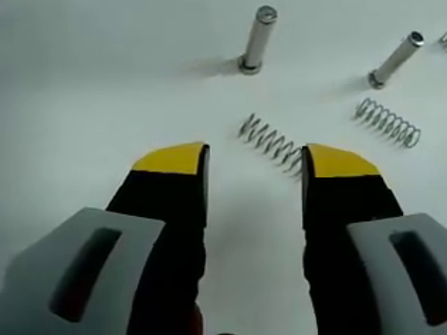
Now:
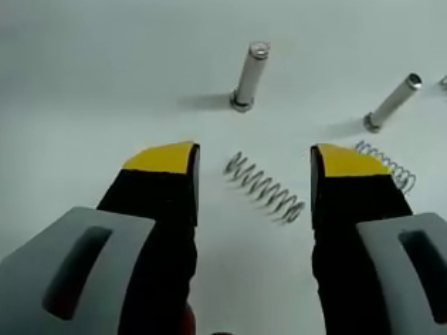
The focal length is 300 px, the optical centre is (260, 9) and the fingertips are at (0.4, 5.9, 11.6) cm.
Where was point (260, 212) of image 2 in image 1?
[277, 170]
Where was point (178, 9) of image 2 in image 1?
out of view
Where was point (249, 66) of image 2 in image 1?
[256, 31]
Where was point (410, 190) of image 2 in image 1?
[416, 145]
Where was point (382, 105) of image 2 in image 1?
[385, 63]
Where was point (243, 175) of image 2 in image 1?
[257, 135]
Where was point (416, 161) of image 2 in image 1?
[420, 116]
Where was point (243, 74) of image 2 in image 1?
[250, 39]
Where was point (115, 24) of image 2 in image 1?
[117, 0]
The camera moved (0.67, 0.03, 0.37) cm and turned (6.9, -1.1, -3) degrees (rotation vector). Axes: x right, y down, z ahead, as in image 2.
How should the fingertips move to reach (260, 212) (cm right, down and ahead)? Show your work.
Match in image 1: (277, 170)
Lens distortion: noticeable, but triangulation still works here
Corrected for the turn = (277, 170) rotated by (-6.9, 1.1, 3) degrees = (274, 221)
Shift in x = 274 − 260 = 14 px
Pixels from centre = 274 − 260 = 14 px
Depth = (focal length × move right − pixels from centre × move ahead) / shift = (300 × 0.67 − 14 × 0.37) / 14 = (201 − 5.18) / 14 = 195.82 / 14 = 14.0 cm
Right of the camera ≈ 0.0 cm
Down from the camera ≈ 11.3 cm
From the fingertips = (right, down, depth) − fingertips = (0.0, 11.3, 14.0) − (0.4, 5.9, 11.6) = (-0.4, 5.4, 2.4) cm
Would closing now pinch that exact spot? no
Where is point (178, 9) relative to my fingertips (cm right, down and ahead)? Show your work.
Match in image 1: out of view, so can't triangulate
Depth by eye ≈ 25.6 cm
Right of the camera ≈ -7.2 cm
Down from the camera ≈ 0.0 cm
From the fingertips = (right, down, depth) − fingertips = (-7.2, 0.0, 25.6) − (0.4, 5.9, 11.6) = (-7.6, -5.9, 14.0) cm
Would closing now pinch that exact spot? no
